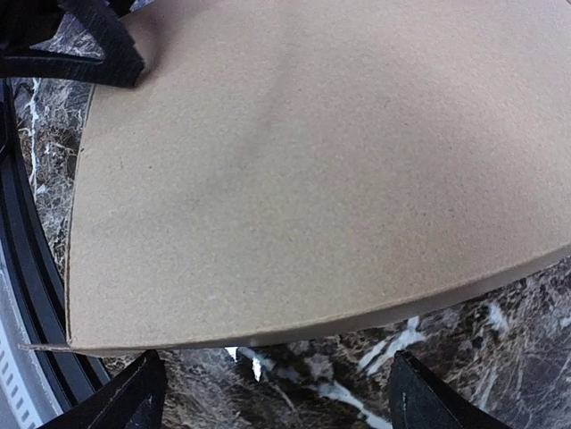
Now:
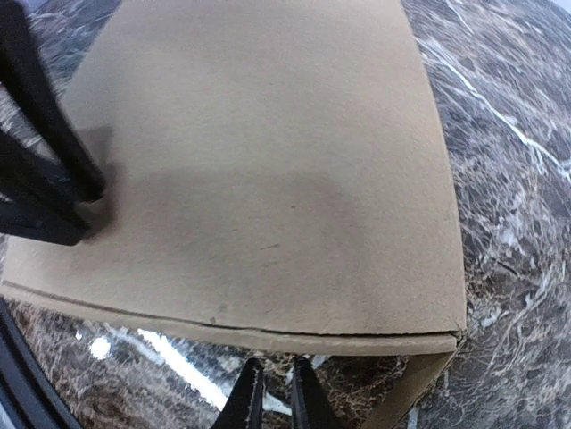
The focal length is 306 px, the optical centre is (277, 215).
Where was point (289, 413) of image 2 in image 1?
[355, 404]
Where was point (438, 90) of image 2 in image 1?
hidden
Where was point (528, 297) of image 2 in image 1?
out of view
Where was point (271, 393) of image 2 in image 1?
[339, 381]
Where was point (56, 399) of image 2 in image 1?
[100, 370]
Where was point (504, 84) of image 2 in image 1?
out of view
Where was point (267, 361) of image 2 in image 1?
[339, 346]
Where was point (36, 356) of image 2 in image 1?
hidden
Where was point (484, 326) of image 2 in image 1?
[562, 326]
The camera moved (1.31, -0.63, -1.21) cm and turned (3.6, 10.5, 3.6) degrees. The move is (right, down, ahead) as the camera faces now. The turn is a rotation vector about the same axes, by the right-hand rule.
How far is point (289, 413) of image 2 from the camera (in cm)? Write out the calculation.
Match in image 1: (355, 404)
Lens distortion: too large to triangulate
Depth by eye ~ 12.5 cm
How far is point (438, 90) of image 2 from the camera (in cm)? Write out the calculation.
Match in image 1: hidden, so can't triangulate
Depth by eye ~ 18.5 cm
